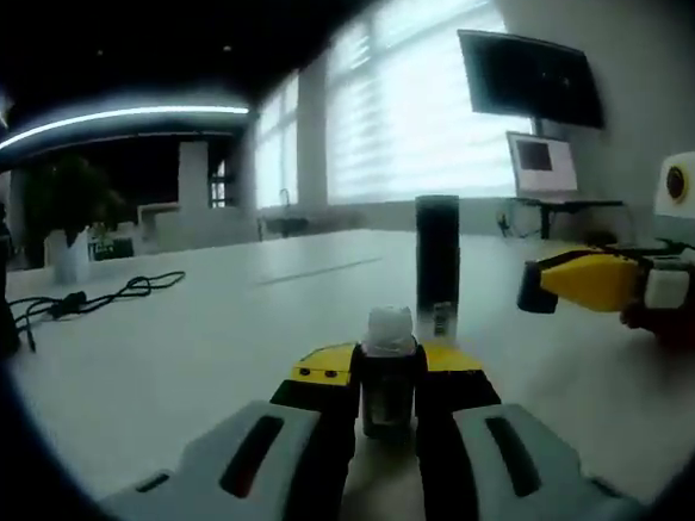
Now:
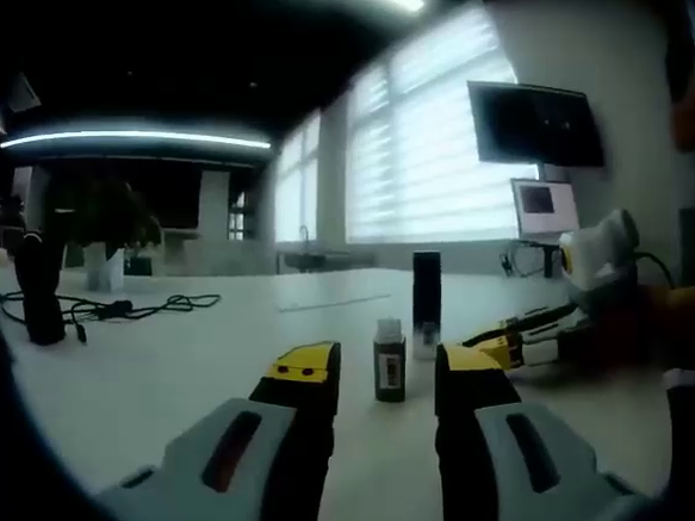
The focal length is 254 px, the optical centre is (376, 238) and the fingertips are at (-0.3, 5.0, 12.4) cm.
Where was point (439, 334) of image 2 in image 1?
[456, 314]
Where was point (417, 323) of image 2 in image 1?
[424, 303]
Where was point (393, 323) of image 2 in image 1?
[398, 321]
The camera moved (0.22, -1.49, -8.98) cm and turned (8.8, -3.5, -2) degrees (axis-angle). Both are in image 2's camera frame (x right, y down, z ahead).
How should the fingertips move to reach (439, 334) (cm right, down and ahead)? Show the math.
Same point in image 1: (456, 314)
Lens distortion: small
With the camera's turn undone = (456, 314) rotated by (-8.8, 3.5, 2) degrees = (475, 365)
Parallax in x = 475 - 439 = 36 px
Pixels from centre = 475 - 376 = 99 px
Depth = (focal length * move right - pixels from centre * move ahead) / parallax = (254 * 0.22 - 99 * (-8.98)) / 36 = (55.88 - (-889.02)) / 36 = 944.9 / 36 = 26.2 cm
Right of the camera ~ 7.0 cm
Down from the camera ~ 10.7 cm
Offset = (right, down, depth) - fingertips = (7.0, 10.7, 26.2) - (-0.3, 5.0, 12.4) = (7.3, 5.7, 13.8) cm
Between the fingers? no
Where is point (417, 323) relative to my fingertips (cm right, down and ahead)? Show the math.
Same point in image 1: (424, 303)
Lens distortion: too large to triangulate
Depth by eye ~ 26.0 cm
Right of the camera ~ 4.5 cm
Down from the camera ~ 9.2 cm
Offset = (right, down, depth) - fingertips = (4.5, 9.2, 26.0) - (-0.3, 5.0, 12.4) = (4.8, 4.2, 13.6) cm
Between the fingers? no
